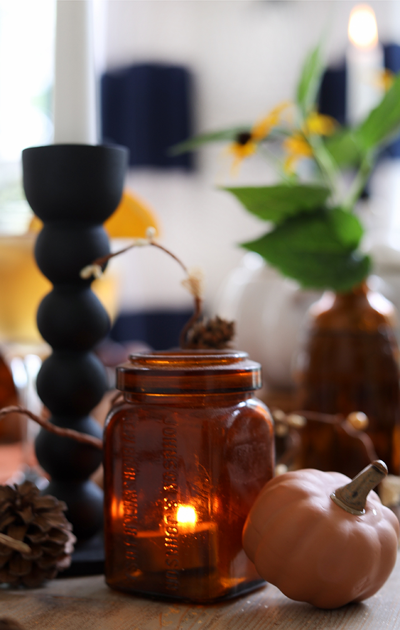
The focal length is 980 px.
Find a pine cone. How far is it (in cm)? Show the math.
Pixel: (210, 334)
Opposite edges: (186, 341), (234, 328)
Span in the image = √((234 − 186)² + (341 − 328)²) = 50 px
Physical span ≈ 2.4 cm
Distance = focal length × physical span / span in the image = 980 × 2.4 / 50 = 47.0 cm
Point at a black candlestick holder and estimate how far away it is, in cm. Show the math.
Pixel: (73, 311)
Opposite edges: (73, 144), (79, 538)
Span in the image = √((79 − 73)² + (538 − 144)²) = 394 px
Physical span ≈ 19.2 cm
Distance = focal length × physical span / span in the image = 980 × 19.2 / 394 = 47.8 cm
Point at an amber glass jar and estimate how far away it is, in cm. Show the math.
Pixel: (184, 475)
Opposite edges: (172, 598), (196, 352)
Span in the image = √((196 − 172)² + (598 − 352)²) = 247 px
Physical span ≈ 10.7 cm
Distance = focal length × physical span / span in the image = 980 × 10.7 / 247 = 42.5 cm
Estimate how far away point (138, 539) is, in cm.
42.7
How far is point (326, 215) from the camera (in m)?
0.587
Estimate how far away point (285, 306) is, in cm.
68.8
